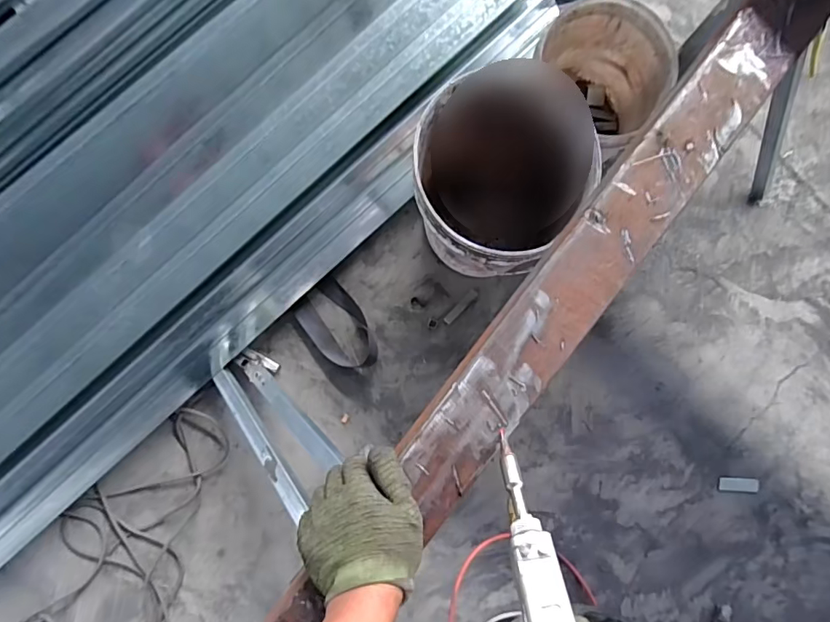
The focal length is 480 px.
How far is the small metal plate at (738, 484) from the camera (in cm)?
117.5
